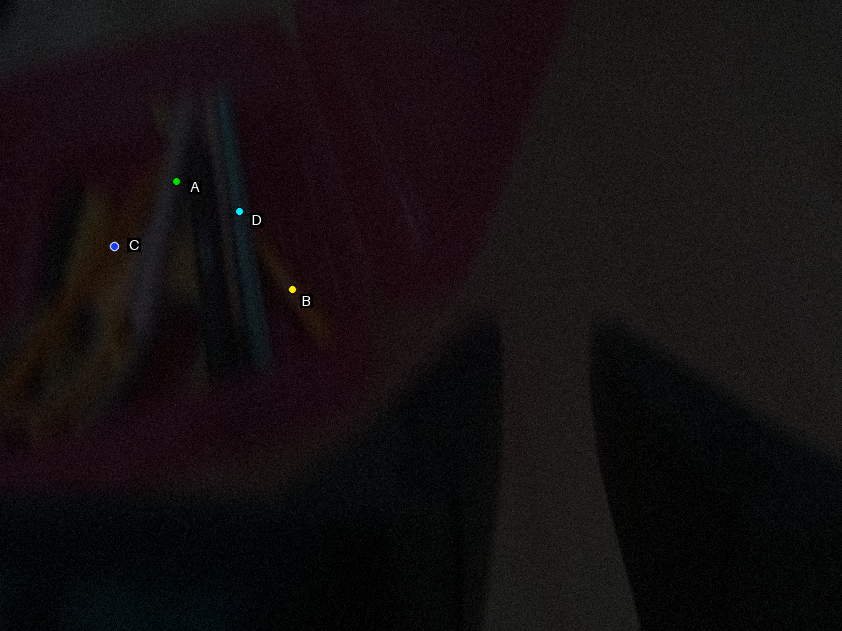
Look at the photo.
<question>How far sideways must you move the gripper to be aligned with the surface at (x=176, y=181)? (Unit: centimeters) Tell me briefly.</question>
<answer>From here, 13.2 cm left.</answer>
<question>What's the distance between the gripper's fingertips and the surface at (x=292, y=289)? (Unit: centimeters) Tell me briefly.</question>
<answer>That's about 16.7 cm.</answer>
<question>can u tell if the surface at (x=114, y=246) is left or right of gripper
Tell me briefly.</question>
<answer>Left, judging by the image.</answer>
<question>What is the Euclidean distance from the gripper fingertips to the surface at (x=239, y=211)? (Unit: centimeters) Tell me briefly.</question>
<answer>19.9 cm.</answer>
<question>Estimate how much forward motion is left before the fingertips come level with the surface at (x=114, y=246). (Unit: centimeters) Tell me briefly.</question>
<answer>That'd be 14.8 cm.</answer>
